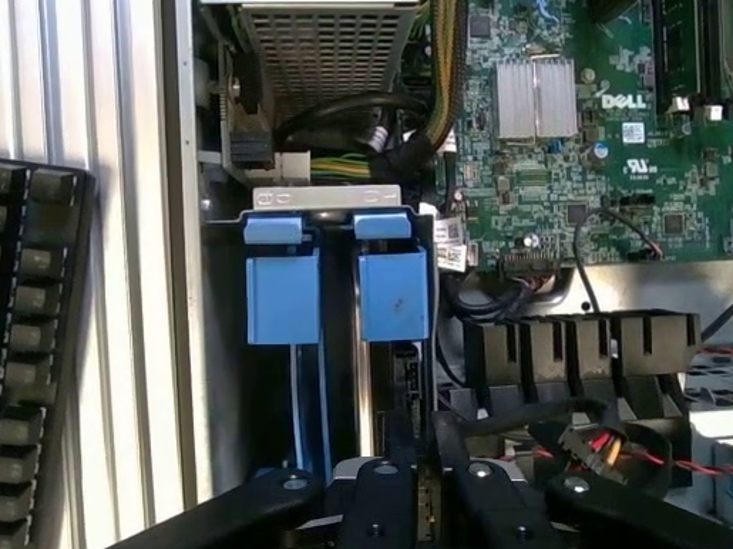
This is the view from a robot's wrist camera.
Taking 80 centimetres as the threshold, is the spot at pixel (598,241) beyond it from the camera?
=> no
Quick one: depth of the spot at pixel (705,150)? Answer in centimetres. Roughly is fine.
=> Roughly 32 centimetres from the viewpoint.
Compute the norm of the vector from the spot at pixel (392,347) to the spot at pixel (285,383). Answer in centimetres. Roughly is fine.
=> About 5 centimetres.
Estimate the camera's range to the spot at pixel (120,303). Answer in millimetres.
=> Roughly 325 millimetres from the viewpoint.
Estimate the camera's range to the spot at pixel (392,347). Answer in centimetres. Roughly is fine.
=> 18 centimetres or so.
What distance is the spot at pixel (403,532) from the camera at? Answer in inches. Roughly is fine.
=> Maybe 4 inches.
